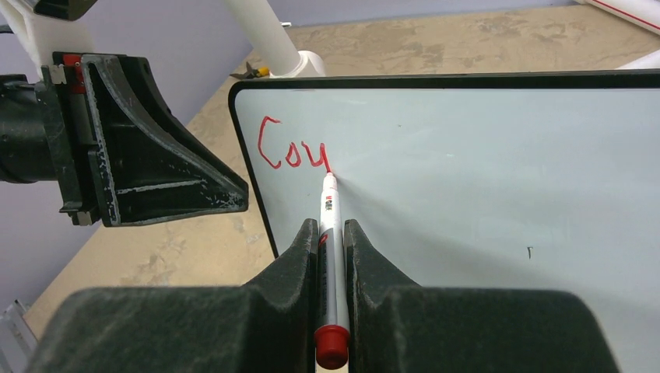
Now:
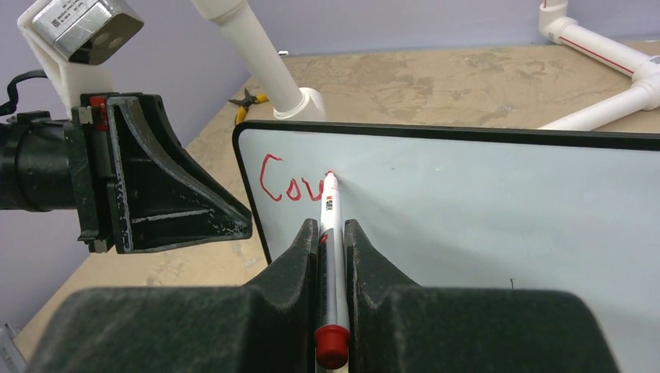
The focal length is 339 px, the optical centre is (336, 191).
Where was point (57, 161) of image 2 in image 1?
[32, 127]
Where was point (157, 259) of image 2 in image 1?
[160, 237]
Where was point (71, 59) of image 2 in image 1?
[37, 10]
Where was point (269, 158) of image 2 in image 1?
[267, 121]
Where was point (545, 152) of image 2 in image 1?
[576, 101]
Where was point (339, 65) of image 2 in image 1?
[344, 35]
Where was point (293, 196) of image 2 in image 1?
[292, 162]
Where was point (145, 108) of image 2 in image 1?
[127, 70]
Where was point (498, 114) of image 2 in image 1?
hidden
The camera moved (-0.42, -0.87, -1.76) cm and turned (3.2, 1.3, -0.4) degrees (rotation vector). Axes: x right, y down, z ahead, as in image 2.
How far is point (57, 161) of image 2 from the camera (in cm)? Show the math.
Same point in image 1: (32, 127)
Lens distortion: small
Corrected for the turn = (32, 127) rotated by (-3.2, -1.3, 0.4) degrees = (21, 143)
Shift in x = 21 - 57 = -36 px
Pixels from centre = 21 - 336 = -315 px
Depth = (focal length * move right - pixels from centre * move ahead) / shift = (339 * (-0.42) - (-315) * (-1.76)) / (-36) = (-142.38 - 554.4) / (-36) = -696.78 / (-36) = 19.4 cm
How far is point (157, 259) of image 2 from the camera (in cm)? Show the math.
Same point in image 1: (160, 237)
Lens distortion: small
Corrected for the turn = (160, 237) rotated by (-3.2, -1.3, 0.4) degrees = (148, 256)
Shift in x = 148 - 157 = -9 px, too small to triangulate
Estimated depth: about 50.0 cm
